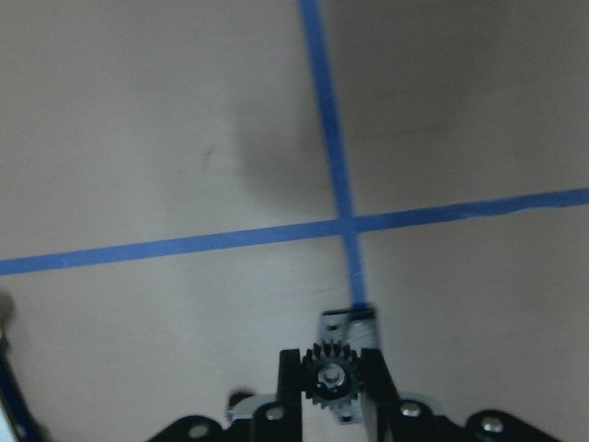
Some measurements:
- the spot at pixel (x=120, y=27) to the spot at pixel (x=187, y=113) straight line (meters): 0.052
- measured depth of the spot at pixel (x=308, y=41) (meters): 0.216
- camera range to the spot at pixel (x=109, y=99) (meters): 0.225
- sensor-to-spot at pixel (x=281, y=404) distance (meters): 0.116
